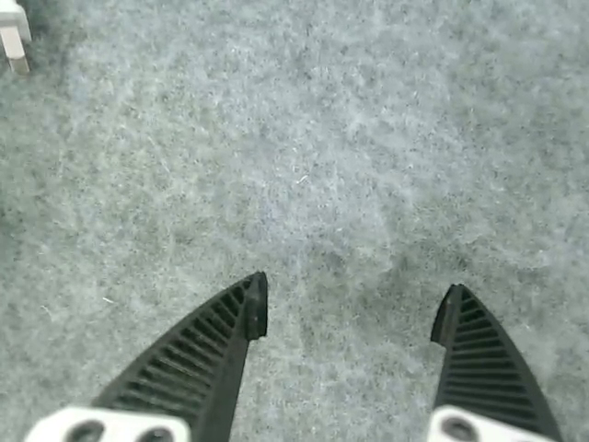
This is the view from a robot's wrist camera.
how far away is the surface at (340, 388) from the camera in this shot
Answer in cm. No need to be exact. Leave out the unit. 16
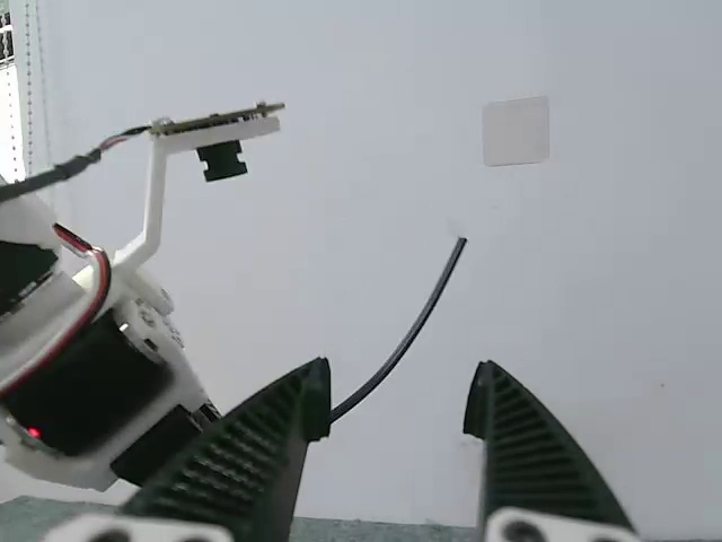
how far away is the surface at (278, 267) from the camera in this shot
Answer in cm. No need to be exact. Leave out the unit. 53
